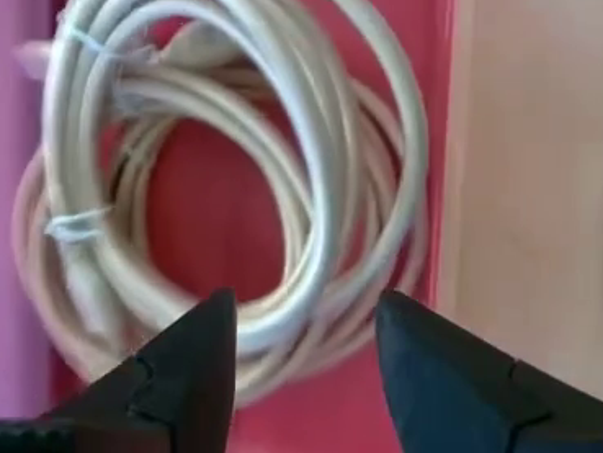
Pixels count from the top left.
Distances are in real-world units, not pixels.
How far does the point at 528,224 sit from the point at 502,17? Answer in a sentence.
The actual distance between the point at 502,17 and the point at 528,224 is close to 2.9 inches.

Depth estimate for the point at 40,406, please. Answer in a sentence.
Measured from the camera, the point at 40,406 is 9.2 inches away.

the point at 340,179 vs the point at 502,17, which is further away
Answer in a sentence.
Ranking the point at 340,179 and the point at 502,17 by depth, the farther comes out as the point at 502,17.

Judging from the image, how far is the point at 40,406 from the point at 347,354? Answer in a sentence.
Measured point to point, the point at 40,406 and the point at 347,354 are 5.8 inches apart.

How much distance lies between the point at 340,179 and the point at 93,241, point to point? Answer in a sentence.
Between the point at 340,179 and the point at 93,241, the distance is 3.8 inches.

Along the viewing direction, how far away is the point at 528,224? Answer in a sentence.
The range from the camera to the point at 528,224 is 7.6 inches.

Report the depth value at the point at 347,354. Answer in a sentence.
The point at 347,354 is at a depth of 7.6 inches.

